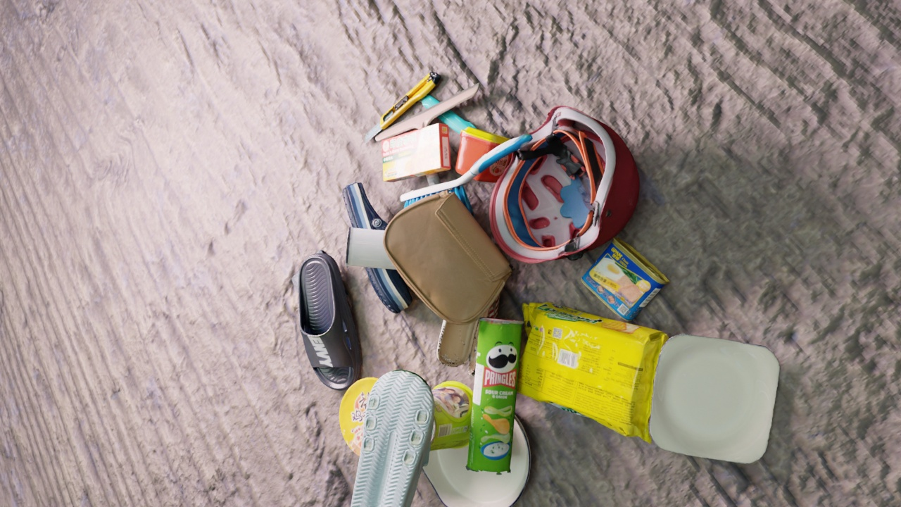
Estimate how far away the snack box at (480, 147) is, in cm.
108.7
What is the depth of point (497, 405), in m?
0.969
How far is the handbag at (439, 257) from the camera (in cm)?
101.4
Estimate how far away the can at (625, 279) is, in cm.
96.9
